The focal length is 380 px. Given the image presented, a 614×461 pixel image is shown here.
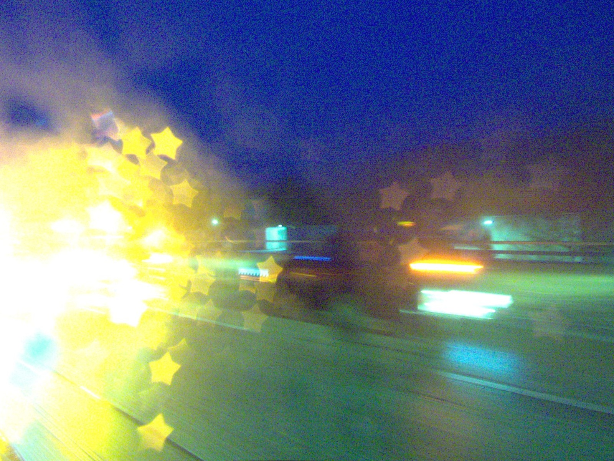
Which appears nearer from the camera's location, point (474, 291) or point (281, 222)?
point (474, 291)

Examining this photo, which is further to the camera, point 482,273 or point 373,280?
point 373,280

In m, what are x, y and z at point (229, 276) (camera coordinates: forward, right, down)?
(10.94, -2.24, 1.27)

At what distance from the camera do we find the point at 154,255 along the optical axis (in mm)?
6226

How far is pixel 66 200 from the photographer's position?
25376mm

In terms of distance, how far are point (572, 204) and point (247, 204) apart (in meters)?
46.4

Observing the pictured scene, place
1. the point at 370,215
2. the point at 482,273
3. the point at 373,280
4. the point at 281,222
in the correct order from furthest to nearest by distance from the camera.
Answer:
1. the point at 281,222
2. the point at 370,215
3. the point at 373,280
4. the point at 482,273

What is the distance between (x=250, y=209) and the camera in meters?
66.5

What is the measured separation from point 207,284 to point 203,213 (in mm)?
64344

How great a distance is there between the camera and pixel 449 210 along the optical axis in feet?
128

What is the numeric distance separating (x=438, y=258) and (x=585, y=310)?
2.87 metres

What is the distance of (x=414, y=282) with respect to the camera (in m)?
5.02

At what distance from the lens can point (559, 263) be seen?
250 inches

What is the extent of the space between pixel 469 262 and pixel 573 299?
2.62 m

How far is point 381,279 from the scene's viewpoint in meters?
5.34

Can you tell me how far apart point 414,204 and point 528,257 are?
111 feet

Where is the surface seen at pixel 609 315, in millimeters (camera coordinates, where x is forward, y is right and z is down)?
(5822, 4354, 1191)

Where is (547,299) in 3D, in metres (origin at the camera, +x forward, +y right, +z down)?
(6.40, 3.84, 1.06)

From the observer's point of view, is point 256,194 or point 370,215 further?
point 256,194

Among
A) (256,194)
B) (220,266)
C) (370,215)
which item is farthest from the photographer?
(256,194)

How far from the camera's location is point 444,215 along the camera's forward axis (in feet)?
129

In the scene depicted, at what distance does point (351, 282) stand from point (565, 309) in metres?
3.42

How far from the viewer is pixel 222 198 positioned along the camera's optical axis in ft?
246
